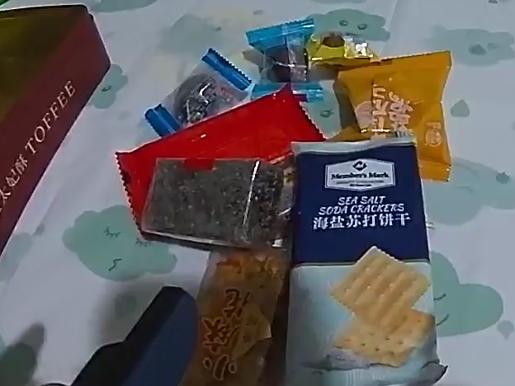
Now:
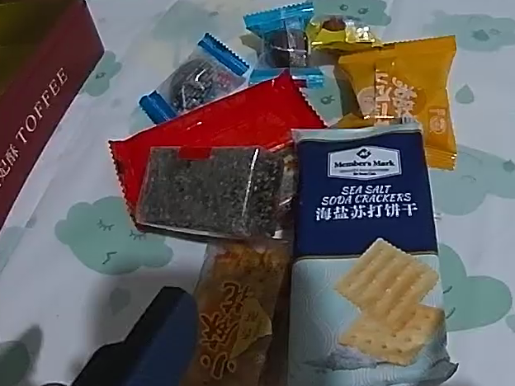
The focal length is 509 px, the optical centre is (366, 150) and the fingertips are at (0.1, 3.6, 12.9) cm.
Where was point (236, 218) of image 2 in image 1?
[238, 227]
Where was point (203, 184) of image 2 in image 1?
[207, 194]
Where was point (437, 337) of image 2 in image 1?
[428, 341]
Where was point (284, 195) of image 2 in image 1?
[283, 205]
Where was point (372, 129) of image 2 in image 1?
[369, 142]
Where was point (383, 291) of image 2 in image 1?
[377, 296]
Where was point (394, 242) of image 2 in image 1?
[388, 251]
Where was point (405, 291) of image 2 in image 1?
[398, 297]
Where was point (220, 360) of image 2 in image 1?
[222, 361]
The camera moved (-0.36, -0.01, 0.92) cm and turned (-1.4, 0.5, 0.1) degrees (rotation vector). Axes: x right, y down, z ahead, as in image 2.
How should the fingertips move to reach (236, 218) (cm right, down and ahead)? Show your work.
Match in image 1: (238, 227)
Lens distortion: small
With the camera's turn undone = (238, 227) rotated by (1.4, -0.5, -0.1) degrees = (234, 215)
Parallax in y = 215 − 218 = -3 px, too small to triangulate
Depth by eye ≈ 19.7 cm
Right of the camera ≈ -5.2 cm
Down from the camera ≈ 2.7 cm
Offset = (right, down, depth) − fingertips = (-5.2, 2.7, 19.7) − (0.1, 3.6, 12.9) = (-5.3, -0.9, 6.8) cm
Between the fingers? no
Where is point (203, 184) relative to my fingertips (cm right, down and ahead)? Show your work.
Match in image 1: (207, 194)
Lens distortion: small
With the camera's turn undone = (207, 194) rotated by (1.4, -0.5, -0.1) degrees = (202, 182)
Parallax in y = 182 − 184 = -2 px, too small to triangulate
Depth by eye ≈ 20.3 cm
Right of the camera ≈ -6.8 cm
Down from the camera ≈ 1.4 cm
Offset = (right, down, depth) − fingertips = (-6.8, 1.4, 20.3) − (0.1, 3.6, 12.9) = (-6.9, -2.2, 7.4) cm
Between the fingers? no
